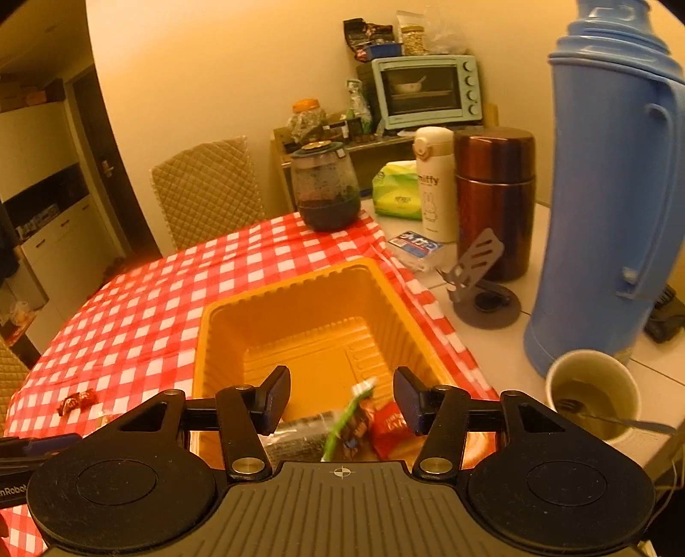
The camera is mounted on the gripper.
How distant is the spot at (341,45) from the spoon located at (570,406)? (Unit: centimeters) Around 154.0 centimeters, point to point.
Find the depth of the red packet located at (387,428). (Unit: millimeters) About 239 millimeters from the camera.
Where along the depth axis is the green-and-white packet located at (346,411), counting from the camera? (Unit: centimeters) It's 25.3 centimeters away.
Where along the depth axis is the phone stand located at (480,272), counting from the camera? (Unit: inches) Depth: 12.9 inches.
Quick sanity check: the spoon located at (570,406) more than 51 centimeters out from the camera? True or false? false
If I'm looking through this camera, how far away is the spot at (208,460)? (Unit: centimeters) That's 20.7 centimeters.
